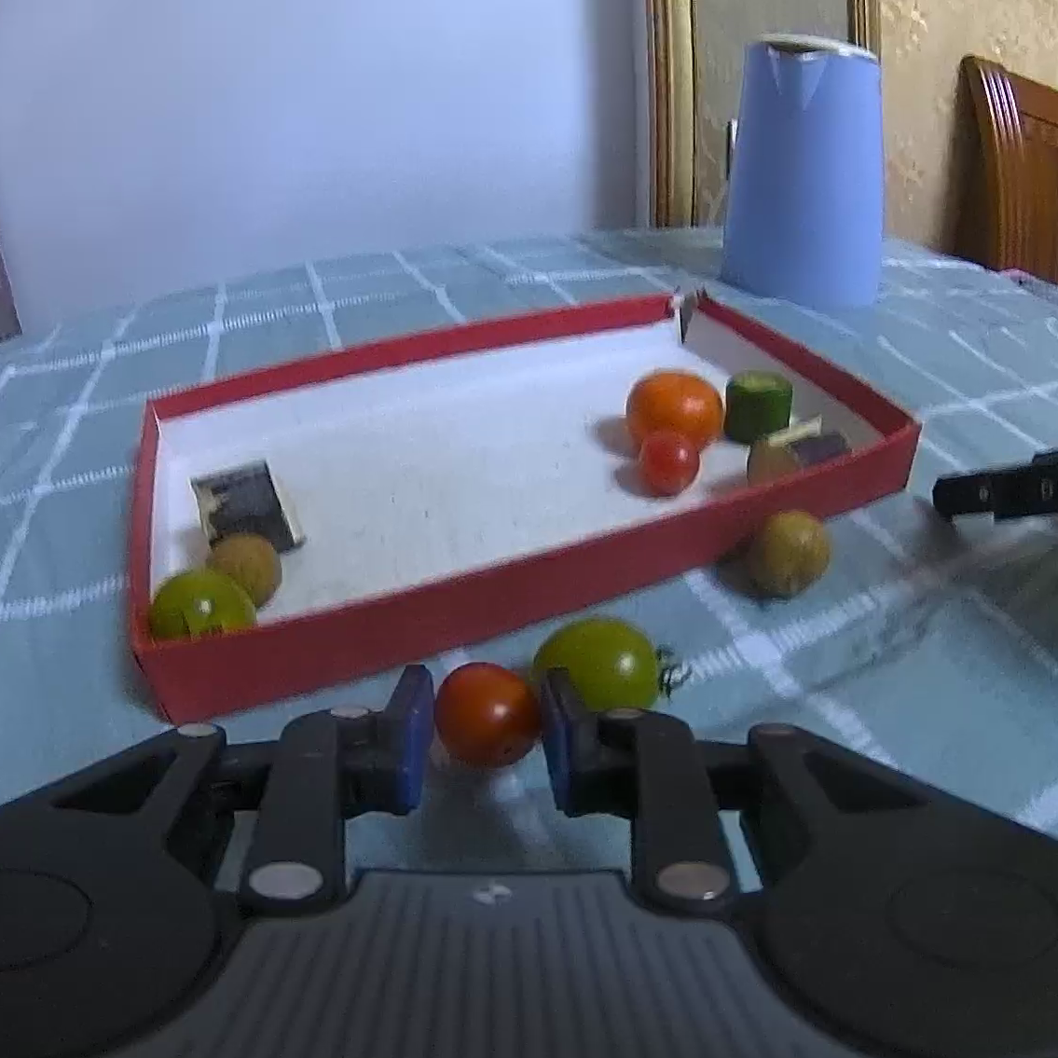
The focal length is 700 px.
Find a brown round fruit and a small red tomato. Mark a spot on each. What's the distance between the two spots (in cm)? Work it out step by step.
Brown round fruit: pixel (788, 554), depth ~ 21.6 cm
Small red tomato: pixel (666, 462), depth ~ 27.2 cm
Offset in the image plane ~ 4.4 cm
Depth offset = 27.2 - 21.6 = 5.6 cm
Distance = sqrt(offset in the image plane**2 + depth offset**2) = sqrt(4.4**2 + 5.6**2) = 7.1 cm
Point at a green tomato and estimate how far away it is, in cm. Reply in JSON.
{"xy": [599, 666], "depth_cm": 15.5}
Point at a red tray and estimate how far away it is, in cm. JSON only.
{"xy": [511, 605], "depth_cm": 21.0}
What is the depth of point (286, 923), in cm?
5.4
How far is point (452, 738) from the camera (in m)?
0.148
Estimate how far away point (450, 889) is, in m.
0.060
